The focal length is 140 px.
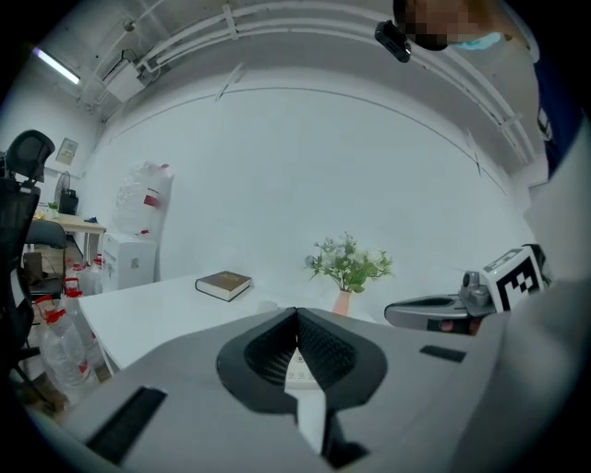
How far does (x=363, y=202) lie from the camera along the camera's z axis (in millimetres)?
671

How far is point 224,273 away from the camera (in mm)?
639

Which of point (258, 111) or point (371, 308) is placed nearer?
point (371, 308)

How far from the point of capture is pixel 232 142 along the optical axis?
2.445 feet

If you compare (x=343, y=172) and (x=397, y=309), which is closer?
(x=397, y=309)

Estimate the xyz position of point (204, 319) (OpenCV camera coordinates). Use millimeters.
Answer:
(-251, 230, 317)

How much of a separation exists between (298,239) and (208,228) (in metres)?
0.51

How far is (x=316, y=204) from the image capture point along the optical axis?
685mm

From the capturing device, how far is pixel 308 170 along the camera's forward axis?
0.70 m

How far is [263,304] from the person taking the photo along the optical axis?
343 mm

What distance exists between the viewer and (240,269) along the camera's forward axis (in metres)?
0.69

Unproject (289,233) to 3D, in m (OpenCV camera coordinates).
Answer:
(-0.023, -0.019, 0.685)

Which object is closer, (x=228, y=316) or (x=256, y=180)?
(x=228, y=316)

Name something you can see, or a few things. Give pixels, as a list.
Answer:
- phone (296, 367)

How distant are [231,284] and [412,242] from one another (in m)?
0.94

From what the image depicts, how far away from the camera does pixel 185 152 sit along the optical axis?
77.1 centimetres

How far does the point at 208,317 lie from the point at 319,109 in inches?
48.02

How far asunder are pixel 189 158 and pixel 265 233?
0.79m
